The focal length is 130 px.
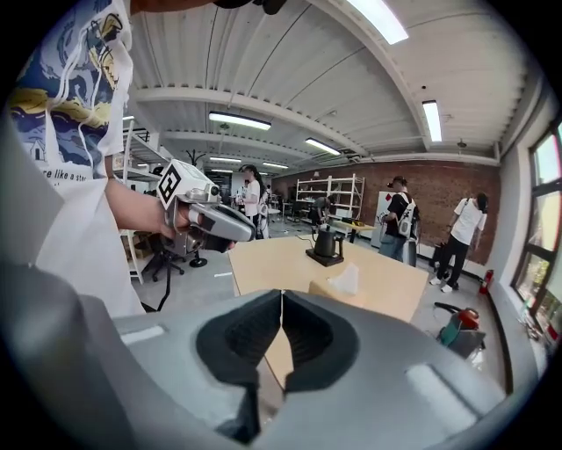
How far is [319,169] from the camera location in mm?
5510

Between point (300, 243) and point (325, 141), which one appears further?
point (325, 141)

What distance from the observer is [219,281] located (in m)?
1.58

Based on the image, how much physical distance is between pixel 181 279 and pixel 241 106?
115.60 inches

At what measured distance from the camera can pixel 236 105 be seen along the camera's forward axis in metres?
1.80

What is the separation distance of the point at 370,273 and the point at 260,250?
2.212 ft

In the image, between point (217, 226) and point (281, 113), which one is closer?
point (217, 226)

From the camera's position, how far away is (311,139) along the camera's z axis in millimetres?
2795

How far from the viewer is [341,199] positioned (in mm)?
4619

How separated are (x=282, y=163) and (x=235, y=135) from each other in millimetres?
2419

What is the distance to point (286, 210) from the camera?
5.94 metres

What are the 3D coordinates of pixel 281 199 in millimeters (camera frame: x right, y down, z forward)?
(-22, -1063, 5581)

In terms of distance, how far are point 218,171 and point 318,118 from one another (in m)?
4.36

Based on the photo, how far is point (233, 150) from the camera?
180.88 inches

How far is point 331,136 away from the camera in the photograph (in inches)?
109.08

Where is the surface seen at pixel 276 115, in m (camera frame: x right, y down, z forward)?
(-0.112, -2.098, 2.141)

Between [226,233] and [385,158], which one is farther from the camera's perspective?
[385,158]
